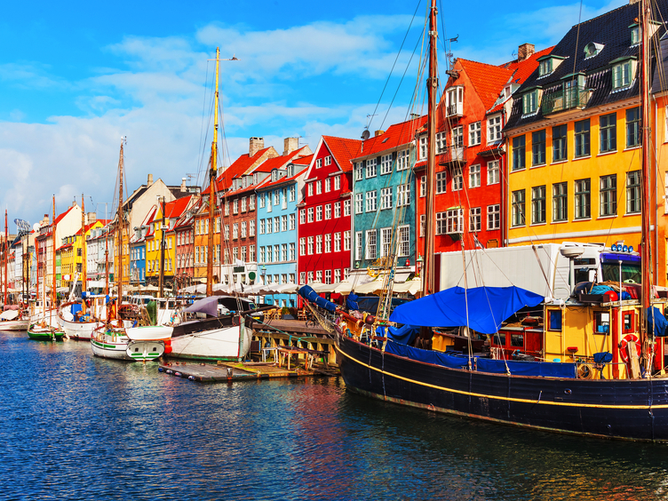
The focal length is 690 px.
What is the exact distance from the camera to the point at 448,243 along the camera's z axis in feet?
171

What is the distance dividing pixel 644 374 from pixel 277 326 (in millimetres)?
30471

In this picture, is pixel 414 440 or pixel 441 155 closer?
pixel 414 440

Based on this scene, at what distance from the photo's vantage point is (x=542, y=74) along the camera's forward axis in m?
47.5

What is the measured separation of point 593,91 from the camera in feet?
140

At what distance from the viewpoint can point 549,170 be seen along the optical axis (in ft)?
147

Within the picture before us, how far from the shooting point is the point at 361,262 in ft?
205

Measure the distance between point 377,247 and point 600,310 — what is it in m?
36.1

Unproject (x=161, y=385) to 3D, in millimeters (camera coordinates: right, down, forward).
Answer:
(-9487, 7438, 38005)

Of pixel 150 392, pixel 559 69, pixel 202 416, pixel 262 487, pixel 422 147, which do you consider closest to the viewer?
pixel 262 487

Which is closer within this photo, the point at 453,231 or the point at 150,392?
the point at 150,392

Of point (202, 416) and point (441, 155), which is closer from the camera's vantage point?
point (202, 416)

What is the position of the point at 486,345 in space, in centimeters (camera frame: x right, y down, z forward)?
(638, 396, 2904)

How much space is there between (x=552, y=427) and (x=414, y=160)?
35.7 meters

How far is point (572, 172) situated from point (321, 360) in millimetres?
19669

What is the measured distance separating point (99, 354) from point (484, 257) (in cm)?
3388

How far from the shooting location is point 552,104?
144ft

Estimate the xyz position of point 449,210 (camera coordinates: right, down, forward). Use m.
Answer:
(8.72, -3.00, 52.58)

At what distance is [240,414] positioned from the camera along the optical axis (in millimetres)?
29034

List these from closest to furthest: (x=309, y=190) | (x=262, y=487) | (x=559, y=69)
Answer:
(x=262, y=487)
(x=559, y=69)
(x=309, y=190)

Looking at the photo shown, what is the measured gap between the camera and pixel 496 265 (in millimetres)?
32601

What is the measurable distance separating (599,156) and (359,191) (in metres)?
26.4

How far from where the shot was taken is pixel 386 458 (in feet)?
71.7
